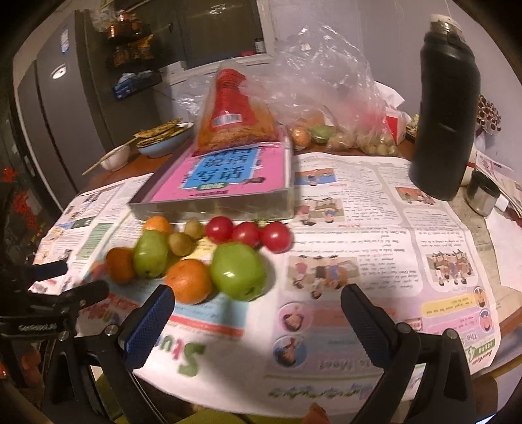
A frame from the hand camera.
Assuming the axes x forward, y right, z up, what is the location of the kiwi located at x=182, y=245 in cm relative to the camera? (19.9, -8.1, -1.8)
